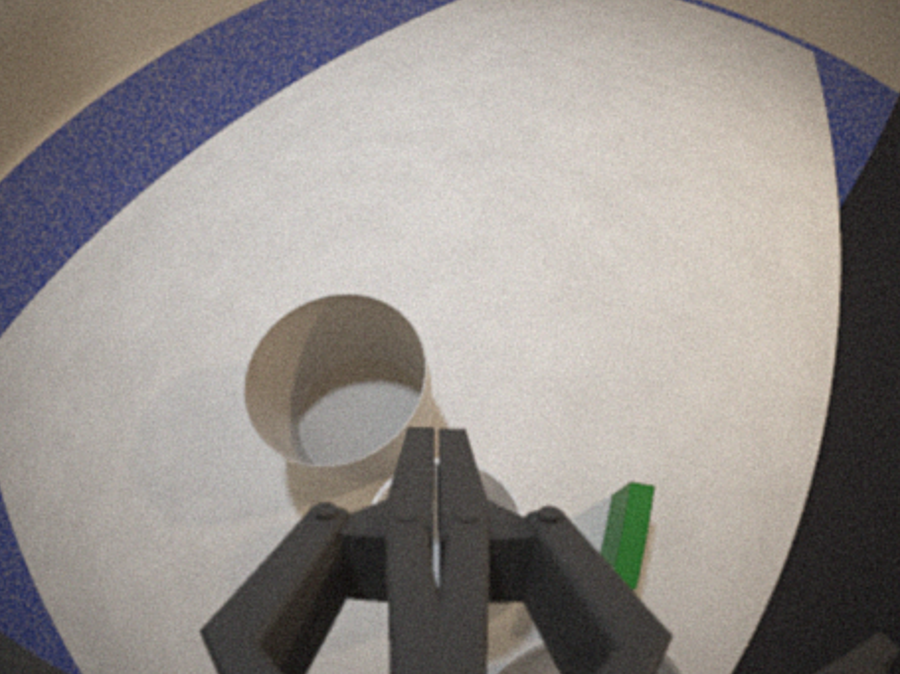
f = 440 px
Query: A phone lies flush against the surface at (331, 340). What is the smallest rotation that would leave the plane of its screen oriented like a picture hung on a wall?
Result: 7 degrees
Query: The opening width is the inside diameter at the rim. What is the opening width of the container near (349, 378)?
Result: 4.7 inches
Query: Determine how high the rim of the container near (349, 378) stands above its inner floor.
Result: 3.1 inches
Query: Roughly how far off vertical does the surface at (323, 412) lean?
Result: 90 degrees
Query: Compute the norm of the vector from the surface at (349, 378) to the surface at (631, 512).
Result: 9.2 inches
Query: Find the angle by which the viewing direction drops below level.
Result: 59 degrees
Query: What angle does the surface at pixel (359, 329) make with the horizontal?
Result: 85 degrees
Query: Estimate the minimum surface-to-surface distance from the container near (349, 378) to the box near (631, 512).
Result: 5.3 inches
